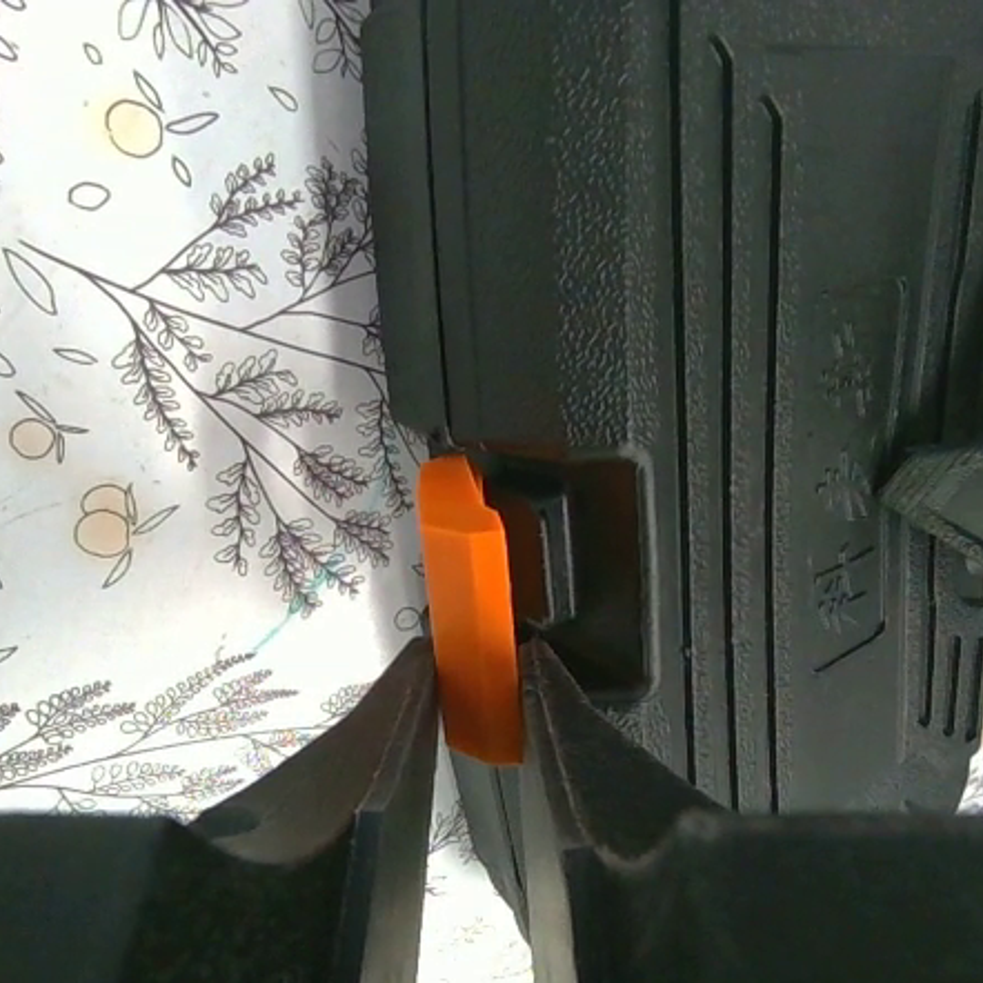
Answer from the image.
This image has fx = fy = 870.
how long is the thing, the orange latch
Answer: roughly 4.9 cm
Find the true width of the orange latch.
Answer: roughly 1.2 cm
